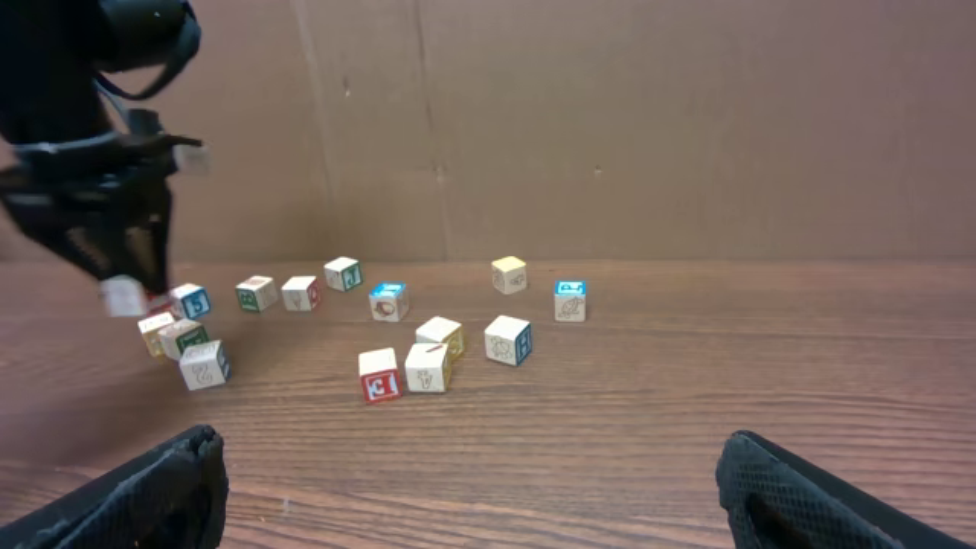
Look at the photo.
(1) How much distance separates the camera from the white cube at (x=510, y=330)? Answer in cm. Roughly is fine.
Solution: around 43 centimetres
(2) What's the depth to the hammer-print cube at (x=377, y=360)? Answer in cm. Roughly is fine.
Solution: around 40 centimetres
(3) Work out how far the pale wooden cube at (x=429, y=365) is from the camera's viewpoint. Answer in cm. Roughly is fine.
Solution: around 40 centimetres
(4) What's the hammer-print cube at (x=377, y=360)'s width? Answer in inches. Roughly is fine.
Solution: around 1 inch
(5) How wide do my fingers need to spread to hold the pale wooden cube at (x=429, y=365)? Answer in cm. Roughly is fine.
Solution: around 4 centimetres
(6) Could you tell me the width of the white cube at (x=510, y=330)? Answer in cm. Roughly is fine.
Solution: around 4 centimetres
